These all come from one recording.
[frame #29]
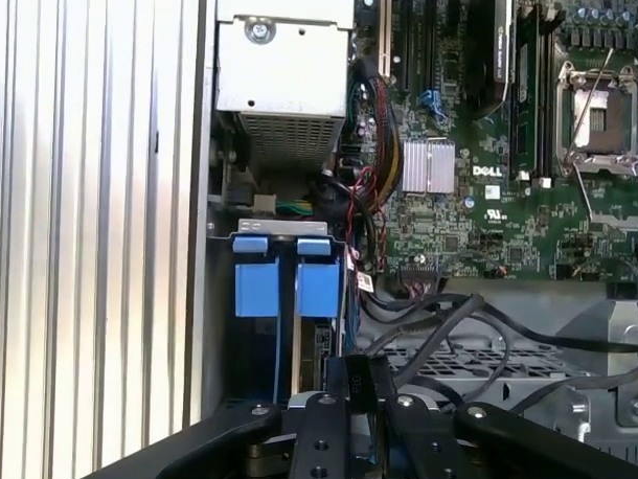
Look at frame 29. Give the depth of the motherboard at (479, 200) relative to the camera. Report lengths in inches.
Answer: roughly 14.0 inches
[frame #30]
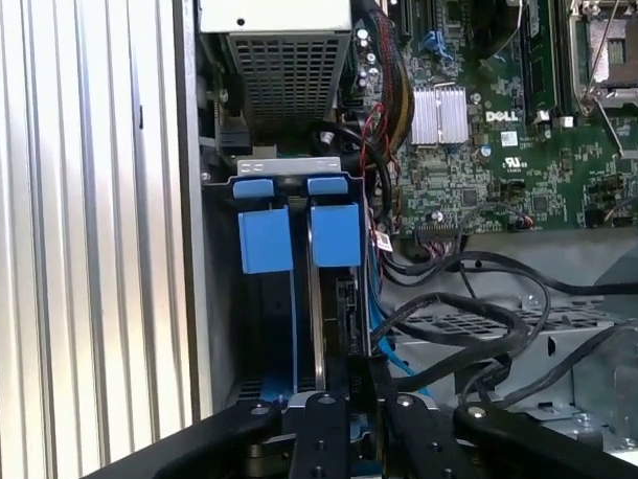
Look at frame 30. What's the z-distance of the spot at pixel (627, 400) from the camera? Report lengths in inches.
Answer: roughly 7.8 inches
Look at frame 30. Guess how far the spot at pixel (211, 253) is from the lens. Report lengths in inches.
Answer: roughly 7.0 inches
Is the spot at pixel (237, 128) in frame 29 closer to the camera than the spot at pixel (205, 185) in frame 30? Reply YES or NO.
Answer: NO
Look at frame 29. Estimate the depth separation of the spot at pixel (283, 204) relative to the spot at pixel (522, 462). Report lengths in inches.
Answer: roughly 7.1 inches
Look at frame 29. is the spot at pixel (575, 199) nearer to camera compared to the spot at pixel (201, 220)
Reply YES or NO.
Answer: NO
